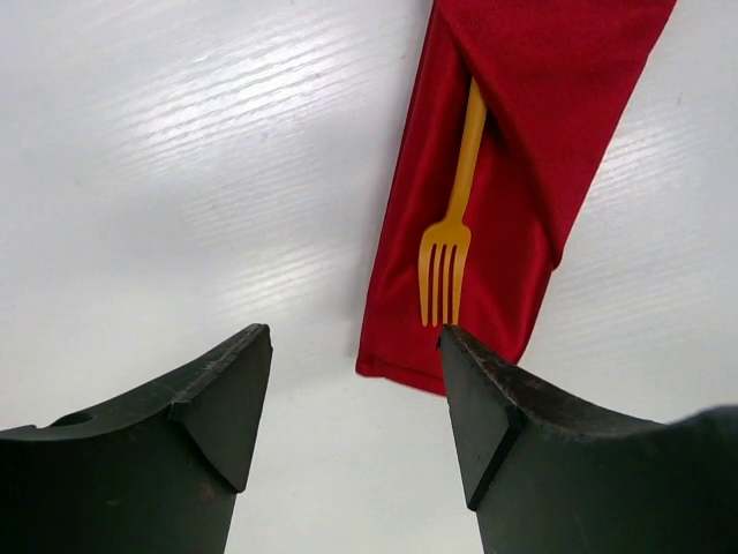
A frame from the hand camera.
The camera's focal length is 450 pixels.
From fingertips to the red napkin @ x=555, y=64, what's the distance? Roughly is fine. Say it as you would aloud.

twelve centimetres

